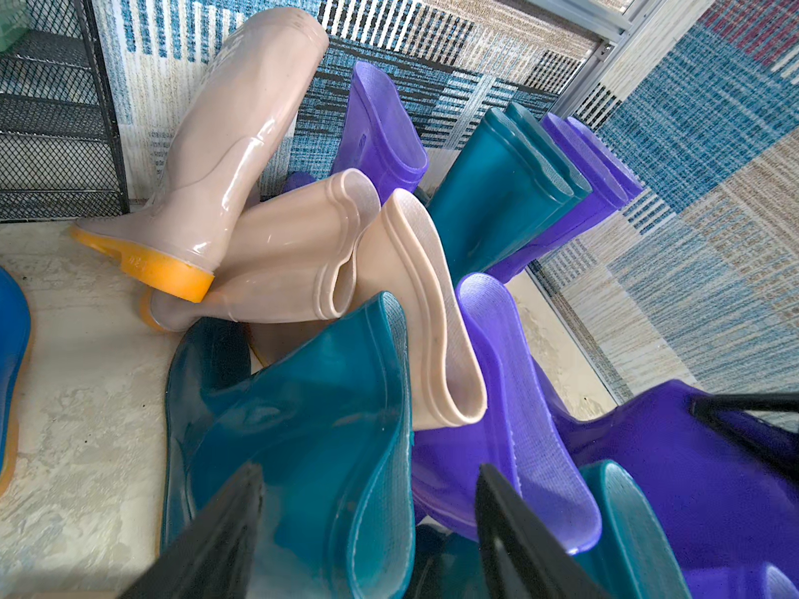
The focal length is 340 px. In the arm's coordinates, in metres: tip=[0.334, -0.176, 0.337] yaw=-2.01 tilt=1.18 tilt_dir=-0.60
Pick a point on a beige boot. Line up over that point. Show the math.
Beige boot: at (168, 242)
Spot straight below the gripper: (299, 523)
Error right in the image ≈ -0.129 m
Error up in the image ≈ 0.194 m
Image right, in the arm's axes = (cos(yaw), sin(yaw)) = (cos(-2.01), sin(-2.01)) = (-0.425, -0.905)
Image up, in the arm's axes = (-sin(yaw), cos(yaw)) = (0.905, -0.425)
Move = error right × image right + error up × image up = -0.129 × (-0.425, -0.905) + 0.194 × (0.905, -0.425) = (0.230, 0.034) m
Target = tip + move = (0.334, -0.176) + (0.230, 0.034) = (0.564, -0.142) m
Length of the move = √(0.230² + 0.034²) = 0.232 m
Lined up to begin with (within 0.02 m)? 0.232 ≥ 0.02, so no
